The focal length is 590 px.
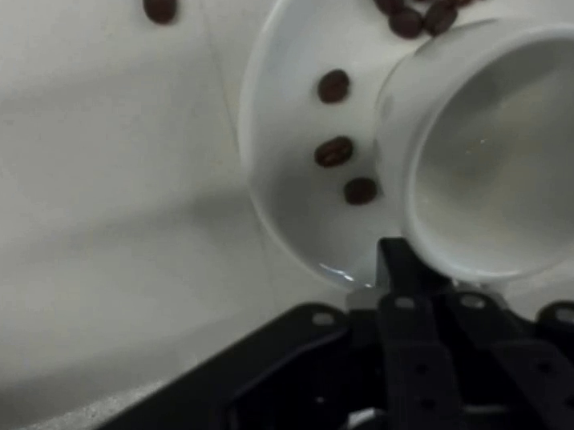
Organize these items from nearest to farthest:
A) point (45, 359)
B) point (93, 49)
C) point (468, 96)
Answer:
point (93, 49) → point (468, 96) → point (45, 359)

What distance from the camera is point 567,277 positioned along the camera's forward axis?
23.4cm

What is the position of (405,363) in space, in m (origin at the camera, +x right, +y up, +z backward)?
(0.020, -0.025, -0.098)

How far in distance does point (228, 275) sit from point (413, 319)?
88 mm

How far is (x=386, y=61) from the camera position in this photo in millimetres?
168

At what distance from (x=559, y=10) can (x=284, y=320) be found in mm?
129

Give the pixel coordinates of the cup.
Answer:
[523,149]

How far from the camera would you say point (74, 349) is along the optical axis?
0.644 feet

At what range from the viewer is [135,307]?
0.194 meters

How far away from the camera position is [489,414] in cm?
9.6

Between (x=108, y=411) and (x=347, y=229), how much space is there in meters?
0.108

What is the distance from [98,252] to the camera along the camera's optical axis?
0.180 meters

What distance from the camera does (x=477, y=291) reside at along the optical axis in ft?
0.427

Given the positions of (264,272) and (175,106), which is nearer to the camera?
(175,106)

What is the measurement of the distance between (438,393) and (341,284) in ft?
0.372

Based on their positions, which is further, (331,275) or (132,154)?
(331,275)

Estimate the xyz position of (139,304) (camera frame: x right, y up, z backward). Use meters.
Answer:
(-0.048, -0.029, -0.193)

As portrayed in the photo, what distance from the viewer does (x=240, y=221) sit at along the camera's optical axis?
0.186 metres
